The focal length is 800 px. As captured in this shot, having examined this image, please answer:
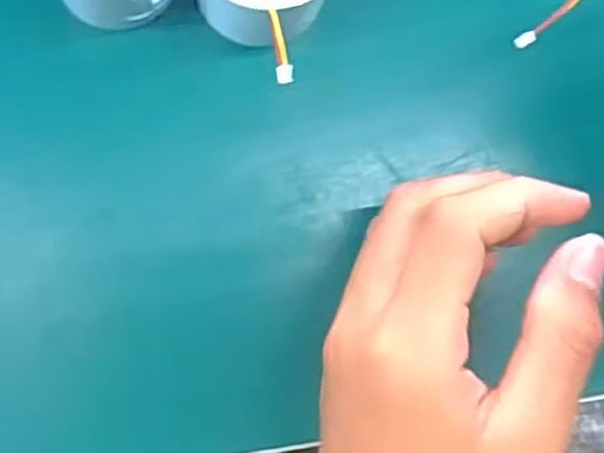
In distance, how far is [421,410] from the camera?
0.23m

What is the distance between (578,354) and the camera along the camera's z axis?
23.4 cm

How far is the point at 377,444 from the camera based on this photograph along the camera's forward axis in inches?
9.00

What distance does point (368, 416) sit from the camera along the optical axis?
23.1 centimetres

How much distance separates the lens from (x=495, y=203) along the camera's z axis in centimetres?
24.0
